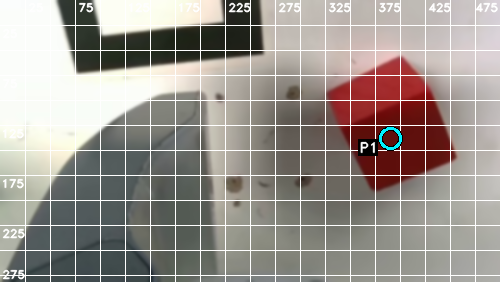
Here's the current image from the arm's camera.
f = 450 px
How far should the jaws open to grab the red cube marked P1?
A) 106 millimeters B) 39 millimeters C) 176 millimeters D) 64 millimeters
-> B
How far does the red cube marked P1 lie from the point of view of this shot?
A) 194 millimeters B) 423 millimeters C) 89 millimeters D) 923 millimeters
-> A
